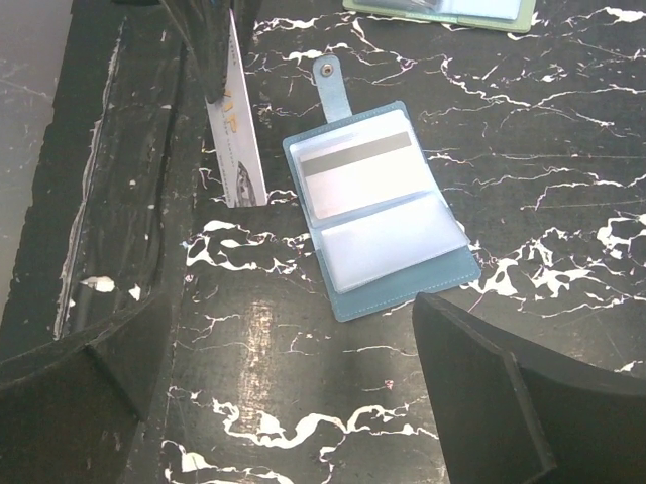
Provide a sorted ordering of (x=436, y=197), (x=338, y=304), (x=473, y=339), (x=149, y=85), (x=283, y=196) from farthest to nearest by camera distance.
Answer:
(x=149, y=85)
(x=283, y=196)
(x=436, y=197)
(x=338, y=304)
(x=473, y=339)

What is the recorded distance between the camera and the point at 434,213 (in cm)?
32.2

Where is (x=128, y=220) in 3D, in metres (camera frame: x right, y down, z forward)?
(-0.167, -0.019, 0.365)

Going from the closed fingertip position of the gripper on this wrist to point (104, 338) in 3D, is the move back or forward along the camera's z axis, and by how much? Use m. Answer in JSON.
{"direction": "back", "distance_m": 0.047}

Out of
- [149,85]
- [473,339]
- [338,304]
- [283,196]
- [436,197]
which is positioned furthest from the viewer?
[149,85]

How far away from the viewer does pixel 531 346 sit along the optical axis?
0.093 meters

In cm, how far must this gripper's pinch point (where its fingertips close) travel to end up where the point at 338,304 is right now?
15.9

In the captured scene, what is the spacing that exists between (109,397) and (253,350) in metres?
0.239

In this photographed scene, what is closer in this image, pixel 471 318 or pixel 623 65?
pixel 471 318

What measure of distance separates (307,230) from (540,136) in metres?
0.196

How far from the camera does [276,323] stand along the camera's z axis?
33.0 cm

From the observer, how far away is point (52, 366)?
0.084 metres

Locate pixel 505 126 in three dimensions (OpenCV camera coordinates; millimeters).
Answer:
(143, -91, 355)

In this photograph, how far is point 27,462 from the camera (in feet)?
0.213

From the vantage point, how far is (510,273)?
325 mm

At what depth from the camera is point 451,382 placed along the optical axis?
0.112 m

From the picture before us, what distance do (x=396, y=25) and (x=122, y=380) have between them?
38.1 cm

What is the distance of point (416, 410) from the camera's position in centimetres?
30.6

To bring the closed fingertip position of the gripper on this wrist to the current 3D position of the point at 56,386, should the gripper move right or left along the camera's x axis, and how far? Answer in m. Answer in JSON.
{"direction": "left", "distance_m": 0.038}

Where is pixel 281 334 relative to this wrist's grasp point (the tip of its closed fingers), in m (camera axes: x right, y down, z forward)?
(-0.021, 0.049, 0.179)

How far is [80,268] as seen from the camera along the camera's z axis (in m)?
0.356

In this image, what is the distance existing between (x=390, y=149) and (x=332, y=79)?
0.074 meters

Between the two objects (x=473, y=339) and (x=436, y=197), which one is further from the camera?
(x=436, y=197)

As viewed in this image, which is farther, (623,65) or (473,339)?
(623,65)

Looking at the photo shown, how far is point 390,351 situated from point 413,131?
0.550 ft

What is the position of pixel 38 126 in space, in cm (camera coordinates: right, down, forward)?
(-26.8, -10.9, 39.4)
